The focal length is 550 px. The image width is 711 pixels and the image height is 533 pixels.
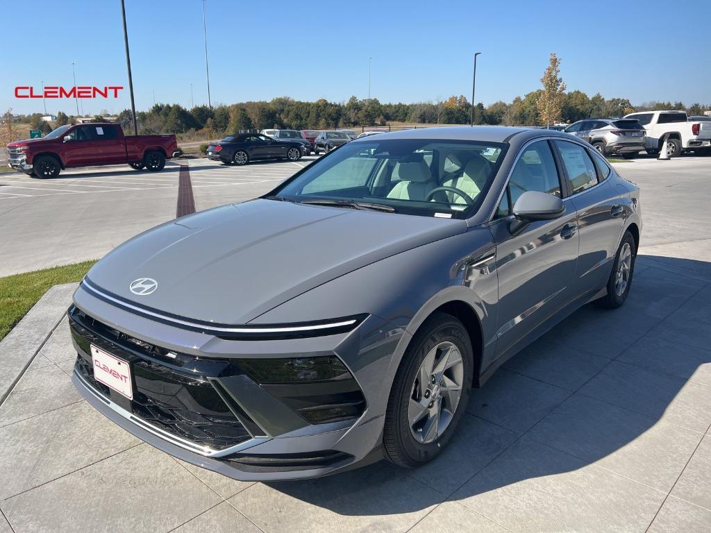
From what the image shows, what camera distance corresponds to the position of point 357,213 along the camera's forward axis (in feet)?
10.4

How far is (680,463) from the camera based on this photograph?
2.77m

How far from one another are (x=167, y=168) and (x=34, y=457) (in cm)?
2164

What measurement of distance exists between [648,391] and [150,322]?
120 inches

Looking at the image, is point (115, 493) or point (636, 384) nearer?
point (115, 493)

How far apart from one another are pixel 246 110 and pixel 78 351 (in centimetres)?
6670

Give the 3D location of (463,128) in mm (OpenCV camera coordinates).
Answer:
(800, -1021, 4055)

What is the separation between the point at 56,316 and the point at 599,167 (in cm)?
473

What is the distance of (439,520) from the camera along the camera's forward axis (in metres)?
2.34

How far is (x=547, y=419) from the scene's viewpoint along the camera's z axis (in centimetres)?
316

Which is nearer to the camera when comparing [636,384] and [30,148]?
[636,384]

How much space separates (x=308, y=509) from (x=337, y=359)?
813 mm

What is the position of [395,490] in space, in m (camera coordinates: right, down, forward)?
(0.19, 1.04, 2.55)

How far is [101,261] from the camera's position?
2.96 m

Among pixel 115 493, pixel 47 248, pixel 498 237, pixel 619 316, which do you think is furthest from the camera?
pixel 47 248

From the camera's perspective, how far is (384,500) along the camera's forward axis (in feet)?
8.13

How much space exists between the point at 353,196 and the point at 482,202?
874mm

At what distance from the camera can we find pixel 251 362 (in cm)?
205

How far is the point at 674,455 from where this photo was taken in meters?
2.83

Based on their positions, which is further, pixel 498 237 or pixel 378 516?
pixel 498 237

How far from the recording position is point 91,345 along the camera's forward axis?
98.1 inches

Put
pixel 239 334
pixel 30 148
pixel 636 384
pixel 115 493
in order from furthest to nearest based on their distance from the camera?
1. pixel 30 148
2. pixel 636 384
3. pixel 115 493
4. pixel 239 334

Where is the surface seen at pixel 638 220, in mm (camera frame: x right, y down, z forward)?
(2597, -424, 5023)
